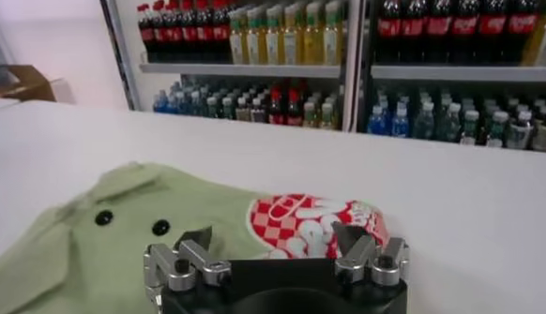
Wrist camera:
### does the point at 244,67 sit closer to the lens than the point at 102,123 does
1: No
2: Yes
1: No

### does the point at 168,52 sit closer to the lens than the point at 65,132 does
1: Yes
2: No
2: No

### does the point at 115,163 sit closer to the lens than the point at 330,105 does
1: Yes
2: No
1: Yes

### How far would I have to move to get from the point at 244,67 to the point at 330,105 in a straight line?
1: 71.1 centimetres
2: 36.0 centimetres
2: 36.0 centimetres

